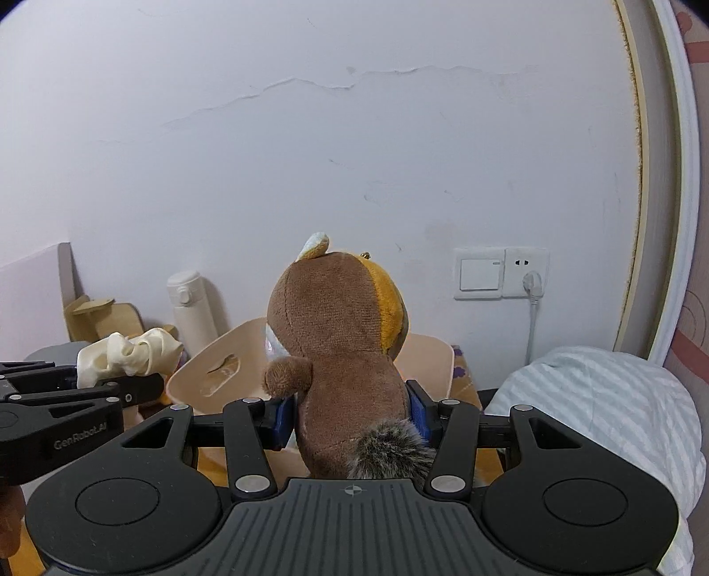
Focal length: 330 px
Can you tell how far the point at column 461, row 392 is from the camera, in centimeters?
Estimated at 46.3cm.

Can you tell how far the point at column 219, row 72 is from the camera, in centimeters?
Estimated at 40.0cm.

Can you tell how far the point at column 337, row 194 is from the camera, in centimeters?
Estimated at 48.9cm.

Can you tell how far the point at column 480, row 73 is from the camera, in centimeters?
Estimated at 38.6cm.

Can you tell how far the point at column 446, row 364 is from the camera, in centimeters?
Estimated at 35.9cm.

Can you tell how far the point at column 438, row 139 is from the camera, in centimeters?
Estimated at 44.1cm.

